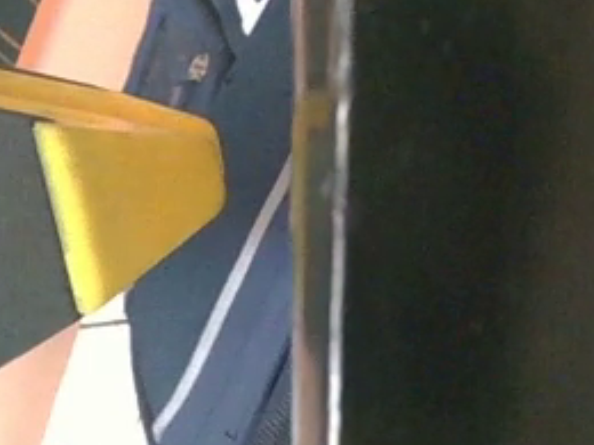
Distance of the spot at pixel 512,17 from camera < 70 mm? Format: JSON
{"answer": true}
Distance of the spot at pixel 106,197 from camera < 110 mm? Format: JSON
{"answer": false}
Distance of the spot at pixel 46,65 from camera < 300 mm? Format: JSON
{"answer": false}
